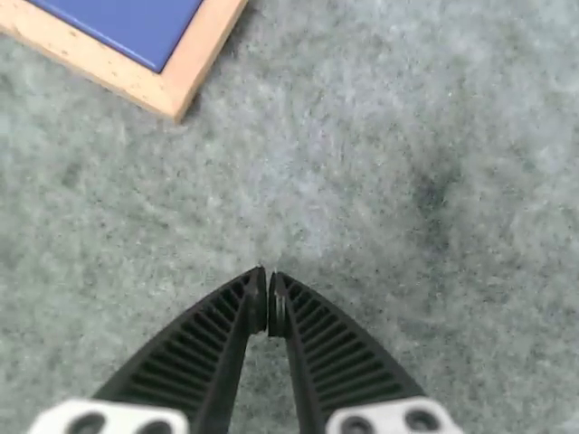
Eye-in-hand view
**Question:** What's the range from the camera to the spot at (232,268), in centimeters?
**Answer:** About 13.4 centimeters.

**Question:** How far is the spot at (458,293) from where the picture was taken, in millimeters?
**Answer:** That's 149 millimeters.

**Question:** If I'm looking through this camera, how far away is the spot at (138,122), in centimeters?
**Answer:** About 12.9 centimeters.

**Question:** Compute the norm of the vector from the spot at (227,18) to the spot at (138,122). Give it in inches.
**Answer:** About 1.7 inches apart.

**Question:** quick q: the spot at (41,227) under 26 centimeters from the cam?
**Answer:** yep

